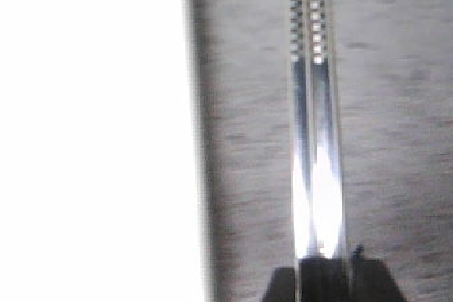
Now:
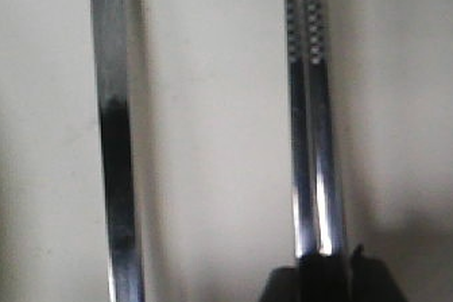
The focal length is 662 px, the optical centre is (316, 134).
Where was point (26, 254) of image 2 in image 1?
out of view
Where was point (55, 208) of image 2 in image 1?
out of view
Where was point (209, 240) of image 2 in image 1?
out of view
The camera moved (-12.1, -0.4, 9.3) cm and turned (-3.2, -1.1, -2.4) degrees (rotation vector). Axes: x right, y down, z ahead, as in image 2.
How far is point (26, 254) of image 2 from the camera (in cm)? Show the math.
Same point in image 1: out of view, so can't triangulate
Estimated depth ~ 14.9 cm
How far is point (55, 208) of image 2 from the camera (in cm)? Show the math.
Same point in image 1: out of view, so can't triangulate
Estimated depth ~ 14.8 cm
